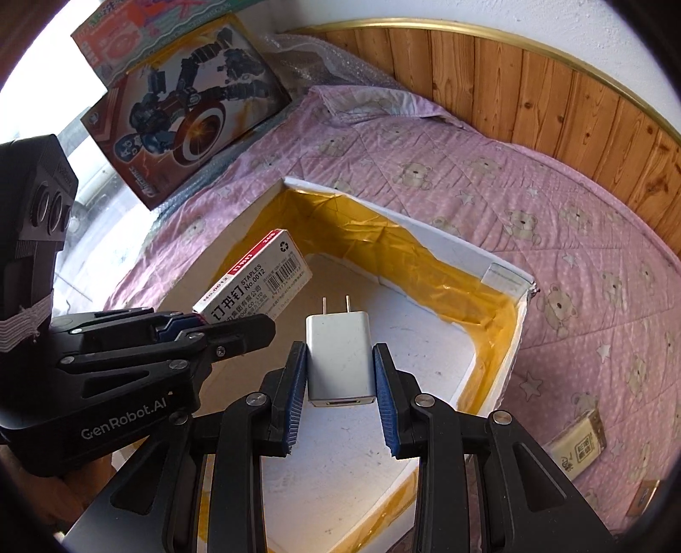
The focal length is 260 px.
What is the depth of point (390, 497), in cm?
15.1
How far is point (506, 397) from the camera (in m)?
0.197
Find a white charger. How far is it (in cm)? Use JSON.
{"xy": [341, 377], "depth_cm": 10.6}
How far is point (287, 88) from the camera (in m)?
0.528
